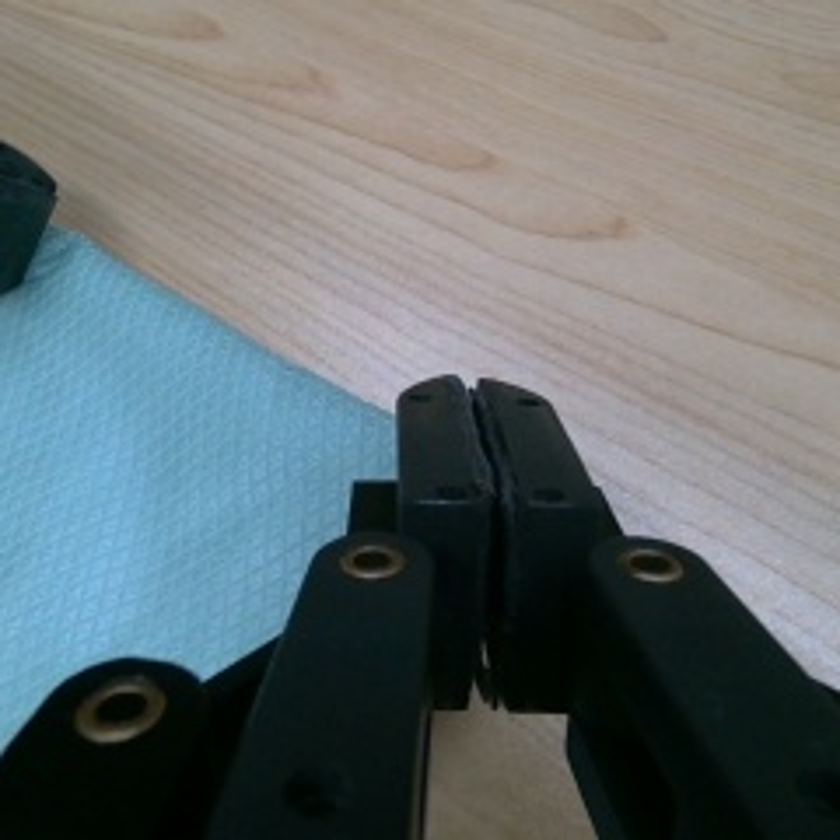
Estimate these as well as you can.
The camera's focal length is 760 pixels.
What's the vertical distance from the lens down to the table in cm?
approx. 12.7 cm

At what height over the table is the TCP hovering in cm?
approx. 2.3 cm

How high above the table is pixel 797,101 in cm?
approx. 0.0 cm

